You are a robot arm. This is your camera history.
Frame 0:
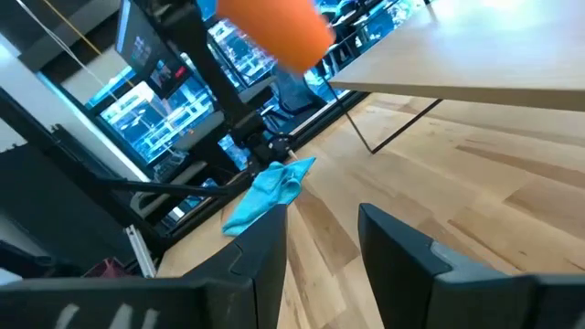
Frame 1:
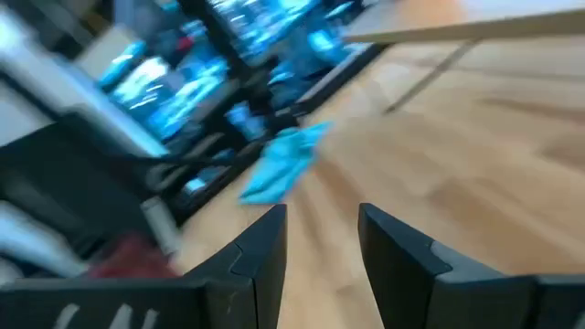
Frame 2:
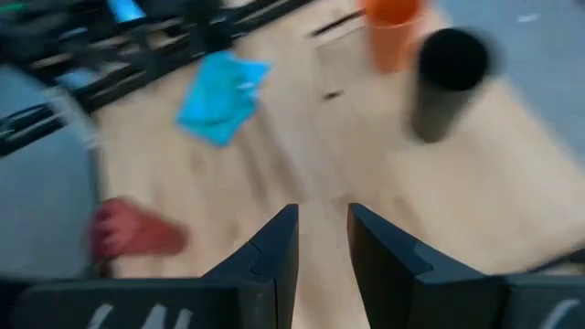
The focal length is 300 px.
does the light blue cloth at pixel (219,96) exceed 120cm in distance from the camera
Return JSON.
{"result": false}
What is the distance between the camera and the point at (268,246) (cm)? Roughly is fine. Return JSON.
{"result_cm": 7}
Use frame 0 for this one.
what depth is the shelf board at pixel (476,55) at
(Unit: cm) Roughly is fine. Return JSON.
{"result_cm": 22}
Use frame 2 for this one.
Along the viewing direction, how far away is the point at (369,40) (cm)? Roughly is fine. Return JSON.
{"result_cm": 39}
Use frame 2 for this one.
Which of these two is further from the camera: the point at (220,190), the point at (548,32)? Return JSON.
{"result": "point at (548,32)"}
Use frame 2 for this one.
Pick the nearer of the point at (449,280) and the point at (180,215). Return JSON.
{"result": "point at (449,280)"}
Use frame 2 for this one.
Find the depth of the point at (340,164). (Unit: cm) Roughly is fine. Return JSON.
{"result_cm": 56}
